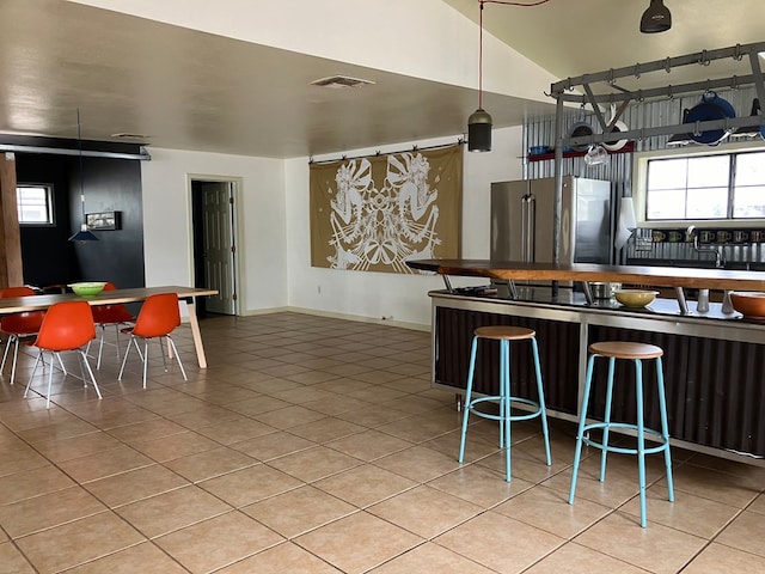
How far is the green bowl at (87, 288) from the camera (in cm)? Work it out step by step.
Edge pixels: (68, 285), (105, 285)
Actual span ≈ 34.2 cm
Span in pixels = 105 - 68 = 37 px
Focal length ≈ 610 px
Depth = focal length × actual span / span in pixels = 610 × 34.2 / 37 = 563.8 cm
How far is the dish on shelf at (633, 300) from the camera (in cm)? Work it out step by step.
Edge pixels: (614, 295), (656, 297)
Actual span ≈ 24.5 cm
Span in pixels = √((656 - 614)² + (297 - 295)²) = 42 px
Depth = focal length × actual span / span in pixels = 610 × 24.5 / 42 = 355.8 cm
